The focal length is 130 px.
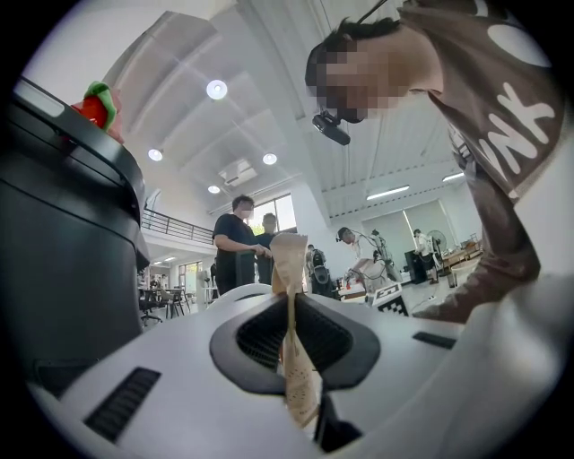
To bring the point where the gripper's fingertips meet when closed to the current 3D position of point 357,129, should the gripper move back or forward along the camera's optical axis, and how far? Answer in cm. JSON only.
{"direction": "forward", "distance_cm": 147.9}

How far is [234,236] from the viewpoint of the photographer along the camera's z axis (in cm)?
119.4

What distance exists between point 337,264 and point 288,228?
218.2cm

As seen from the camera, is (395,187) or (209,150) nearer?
(395,187)

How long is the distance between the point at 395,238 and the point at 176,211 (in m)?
8.390

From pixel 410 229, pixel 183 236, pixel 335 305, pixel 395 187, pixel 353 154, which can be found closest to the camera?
pixel 335 305

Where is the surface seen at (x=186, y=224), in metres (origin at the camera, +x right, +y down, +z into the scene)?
(-4.286, -0.144, 4.943)

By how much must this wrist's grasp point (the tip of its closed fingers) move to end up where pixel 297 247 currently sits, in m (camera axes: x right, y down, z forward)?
(0.000, -0.036, 0.007)

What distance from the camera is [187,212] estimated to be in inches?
201.34

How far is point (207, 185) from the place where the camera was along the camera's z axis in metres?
5.283

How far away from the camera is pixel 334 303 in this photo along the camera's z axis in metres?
0.082

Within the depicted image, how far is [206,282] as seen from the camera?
4.561 metres

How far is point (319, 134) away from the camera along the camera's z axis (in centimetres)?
165.9

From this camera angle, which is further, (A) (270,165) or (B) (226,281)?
(A) (270,165)

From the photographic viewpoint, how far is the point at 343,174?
2.579 meters

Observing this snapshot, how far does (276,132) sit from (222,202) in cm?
406.9

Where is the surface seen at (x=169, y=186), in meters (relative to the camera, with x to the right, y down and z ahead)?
(-4.938, -1.739, 4.399)

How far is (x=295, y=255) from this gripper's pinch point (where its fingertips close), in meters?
0.030

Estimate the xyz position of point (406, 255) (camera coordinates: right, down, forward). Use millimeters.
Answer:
(3898, 897, 3606)

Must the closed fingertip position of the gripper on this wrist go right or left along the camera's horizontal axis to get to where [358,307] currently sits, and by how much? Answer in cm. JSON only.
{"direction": "right", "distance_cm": 3.4}

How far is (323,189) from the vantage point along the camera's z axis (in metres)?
3.022

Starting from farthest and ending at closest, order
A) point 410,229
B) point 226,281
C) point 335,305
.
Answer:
point 410,229, point 226,281, point 335,305

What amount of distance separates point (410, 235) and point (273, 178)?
5.481 metres

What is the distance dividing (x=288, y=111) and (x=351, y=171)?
1.876 metres

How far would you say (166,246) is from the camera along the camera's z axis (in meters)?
3.986

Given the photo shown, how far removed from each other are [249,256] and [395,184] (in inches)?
150.92
